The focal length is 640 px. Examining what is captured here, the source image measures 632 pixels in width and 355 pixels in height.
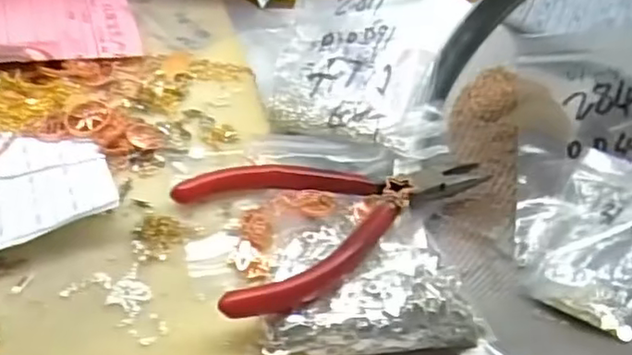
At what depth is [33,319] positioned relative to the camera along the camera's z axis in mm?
219

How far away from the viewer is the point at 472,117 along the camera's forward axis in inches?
12.10

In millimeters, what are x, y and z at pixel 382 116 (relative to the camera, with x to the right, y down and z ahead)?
(29, -26, 279)

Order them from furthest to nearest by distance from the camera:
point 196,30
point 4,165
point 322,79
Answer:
1. point 196,30
2. point 322,79
3. point 4,165

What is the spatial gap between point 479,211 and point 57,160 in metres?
0.179

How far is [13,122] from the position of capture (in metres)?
0.284

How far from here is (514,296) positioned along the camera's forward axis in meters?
0.253

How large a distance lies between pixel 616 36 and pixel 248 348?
0.262 metres

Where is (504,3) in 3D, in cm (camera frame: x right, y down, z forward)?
(7.9, -7.3, 27.0)

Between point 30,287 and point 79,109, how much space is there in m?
0.089

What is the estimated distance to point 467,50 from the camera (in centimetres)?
27.7

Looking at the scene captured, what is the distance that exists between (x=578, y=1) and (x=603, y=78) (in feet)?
0.384

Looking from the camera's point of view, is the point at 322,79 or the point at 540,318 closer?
the point at 540,318

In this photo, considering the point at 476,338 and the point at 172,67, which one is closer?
the point at 476,338

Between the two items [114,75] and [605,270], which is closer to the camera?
[605,270]

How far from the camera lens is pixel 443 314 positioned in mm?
222

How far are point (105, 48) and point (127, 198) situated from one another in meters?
0.098

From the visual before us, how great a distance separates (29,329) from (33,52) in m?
0.146

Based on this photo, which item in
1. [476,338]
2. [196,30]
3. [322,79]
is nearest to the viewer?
[476,338]

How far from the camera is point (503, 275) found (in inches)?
10.22

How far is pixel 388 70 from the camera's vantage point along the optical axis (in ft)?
0.927

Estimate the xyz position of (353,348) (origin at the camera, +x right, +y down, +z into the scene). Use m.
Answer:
(0.012, 0.057, 0.213)

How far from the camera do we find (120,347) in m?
0.212
